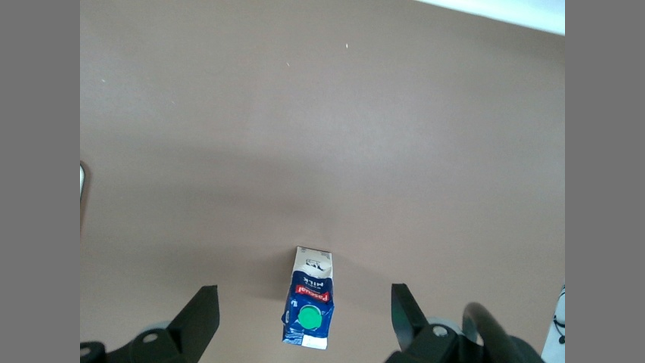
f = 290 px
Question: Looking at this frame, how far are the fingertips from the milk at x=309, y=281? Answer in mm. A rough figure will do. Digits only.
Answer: 347

